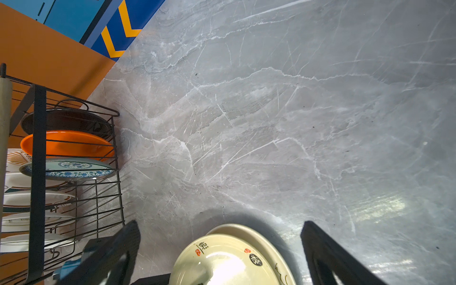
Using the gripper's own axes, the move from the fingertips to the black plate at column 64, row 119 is 313mm to the left, 25mm down and 243mm forward.
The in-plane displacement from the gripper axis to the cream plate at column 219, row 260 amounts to 3mm to the left and 166mm down.
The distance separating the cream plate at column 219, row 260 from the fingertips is 180mm.
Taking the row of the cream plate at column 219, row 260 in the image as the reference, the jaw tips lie above it.
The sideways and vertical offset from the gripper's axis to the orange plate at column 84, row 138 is 278mm to the left and 59mm down.
